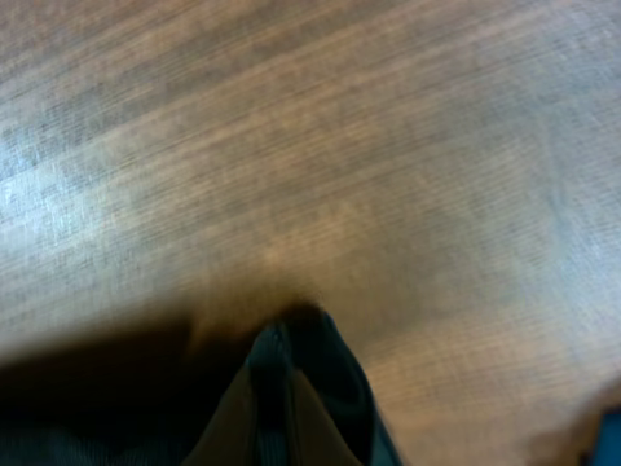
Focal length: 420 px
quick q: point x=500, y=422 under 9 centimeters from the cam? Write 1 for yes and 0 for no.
0
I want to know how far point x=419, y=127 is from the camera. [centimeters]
Point x=419, y=127 sits about 12.5 centimeters away.
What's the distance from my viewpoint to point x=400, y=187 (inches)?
Approximately 5.2 inches.
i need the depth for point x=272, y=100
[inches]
Depth: 4.7 inches.
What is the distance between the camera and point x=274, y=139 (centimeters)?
It's 12.5 centimeters away.
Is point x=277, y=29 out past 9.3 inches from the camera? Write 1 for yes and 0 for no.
0
